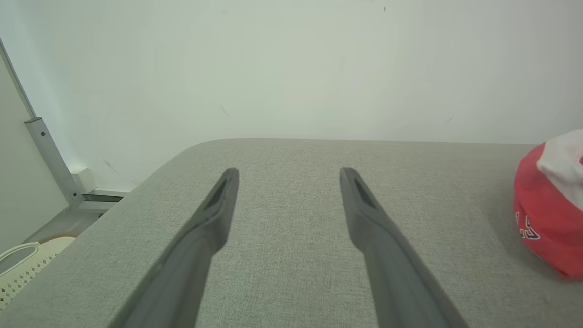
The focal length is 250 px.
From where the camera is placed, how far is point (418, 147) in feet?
1.459

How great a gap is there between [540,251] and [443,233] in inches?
2.98

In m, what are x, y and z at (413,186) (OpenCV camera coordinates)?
(0.160, 0.030, 0.325)

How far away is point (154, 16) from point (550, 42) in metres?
0.911

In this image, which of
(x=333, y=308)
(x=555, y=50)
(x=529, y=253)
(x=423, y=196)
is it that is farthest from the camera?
(x=555, y=50)

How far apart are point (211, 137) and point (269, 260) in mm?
558

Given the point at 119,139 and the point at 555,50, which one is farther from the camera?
the point at 119,139

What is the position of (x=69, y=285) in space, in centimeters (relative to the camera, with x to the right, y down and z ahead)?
(-23.0, 12.7, 23.8)

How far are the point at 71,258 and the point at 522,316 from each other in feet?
1.476

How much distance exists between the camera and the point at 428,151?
424 mm

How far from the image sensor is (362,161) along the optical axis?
39.2cm

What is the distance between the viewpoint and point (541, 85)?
0.546 meters

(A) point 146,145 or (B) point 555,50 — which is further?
(A) point 146,145

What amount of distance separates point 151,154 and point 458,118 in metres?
0.886

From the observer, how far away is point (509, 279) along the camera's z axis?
20.9 cm

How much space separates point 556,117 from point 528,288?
0.602 meters

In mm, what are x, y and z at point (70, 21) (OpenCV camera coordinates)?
(-612, -395, 644)

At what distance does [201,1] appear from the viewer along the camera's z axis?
58.0 cm

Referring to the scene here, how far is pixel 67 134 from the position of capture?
0.808 meters

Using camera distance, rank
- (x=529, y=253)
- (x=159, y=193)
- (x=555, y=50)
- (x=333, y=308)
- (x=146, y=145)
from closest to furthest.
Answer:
1. (x=333, y=308)
2. (x=529, y=253)
3. (x=159, y=193)
4. (x=555, y=50)
5. (x=146, y=145)

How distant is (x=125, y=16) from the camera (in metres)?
0.619

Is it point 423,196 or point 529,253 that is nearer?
point 529,253

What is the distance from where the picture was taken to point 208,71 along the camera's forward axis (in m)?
0.647
